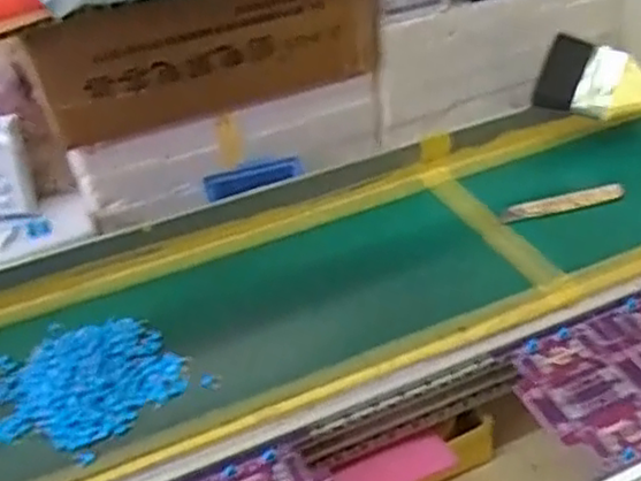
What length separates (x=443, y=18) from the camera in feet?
2.616

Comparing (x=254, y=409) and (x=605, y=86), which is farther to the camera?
(x=605, y=86)

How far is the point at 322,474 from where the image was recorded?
0.467 meters

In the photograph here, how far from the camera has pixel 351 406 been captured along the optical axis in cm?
50.2

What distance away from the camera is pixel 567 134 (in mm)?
704

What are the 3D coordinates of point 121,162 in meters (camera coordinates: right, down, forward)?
(-0.180, -0.071, 0.726)

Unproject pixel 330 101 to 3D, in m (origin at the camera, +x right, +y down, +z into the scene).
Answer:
(0.011, -0.140, 0.794)

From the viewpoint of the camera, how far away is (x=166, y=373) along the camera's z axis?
52.1cm

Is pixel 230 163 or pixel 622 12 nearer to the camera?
pixel 230 163

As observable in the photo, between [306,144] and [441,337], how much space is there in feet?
1.090

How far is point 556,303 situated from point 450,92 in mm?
352

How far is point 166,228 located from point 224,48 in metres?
0.185

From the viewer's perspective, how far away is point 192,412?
1.643 ft

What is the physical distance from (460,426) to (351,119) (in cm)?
36.5

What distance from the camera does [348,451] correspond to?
51.2 cm

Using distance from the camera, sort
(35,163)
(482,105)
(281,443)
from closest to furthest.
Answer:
1. (281,443)
2. (35,163)
3. (482,105)

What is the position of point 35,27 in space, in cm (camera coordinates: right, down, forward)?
(-22.3, -16.7, 62.7)

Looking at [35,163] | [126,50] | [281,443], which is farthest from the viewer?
[35,163]

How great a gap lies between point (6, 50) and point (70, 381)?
15.43 inches

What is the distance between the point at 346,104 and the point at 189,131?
16.6 centimetres

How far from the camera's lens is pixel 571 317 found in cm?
54.7

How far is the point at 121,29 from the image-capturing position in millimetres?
650

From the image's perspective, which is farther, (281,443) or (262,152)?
(262,152)
